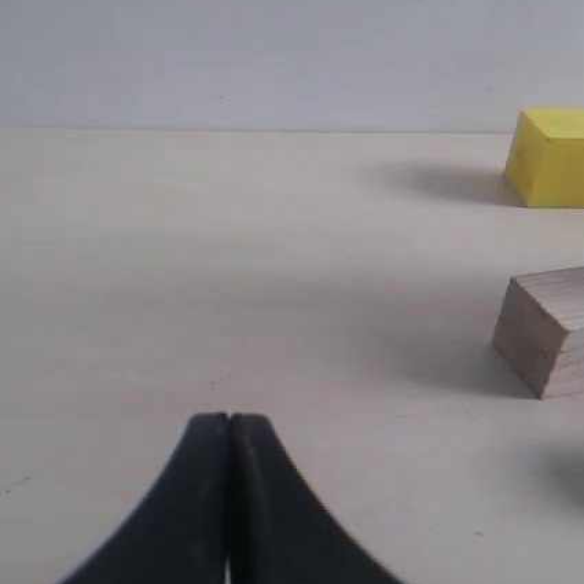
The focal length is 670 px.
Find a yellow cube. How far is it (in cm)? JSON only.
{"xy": [565, 155], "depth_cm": 51.0}
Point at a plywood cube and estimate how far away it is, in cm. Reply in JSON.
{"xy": [568, 331], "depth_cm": 34.0}
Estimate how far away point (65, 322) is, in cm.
42.2
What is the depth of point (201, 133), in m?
0.66
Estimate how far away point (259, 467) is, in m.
0.10
